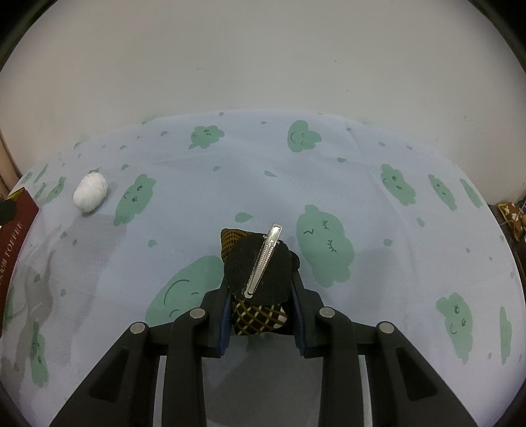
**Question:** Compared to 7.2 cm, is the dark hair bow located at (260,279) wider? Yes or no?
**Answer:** No

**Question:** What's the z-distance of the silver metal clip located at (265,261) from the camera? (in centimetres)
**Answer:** The silver metal clip located at (265,261) sits 9.8 cm from the camera.

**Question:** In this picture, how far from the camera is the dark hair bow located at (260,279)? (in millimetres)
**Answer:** The distance from the camera to the dark hair bow located at (260,279) is 93 mm.

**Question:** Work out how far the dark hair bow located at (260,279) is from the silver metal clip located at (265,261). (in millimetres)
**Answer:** Measured point to point, the dark hair bow located at (260,279) and the silver metal clip located at (265,261) are 9 mm apart.

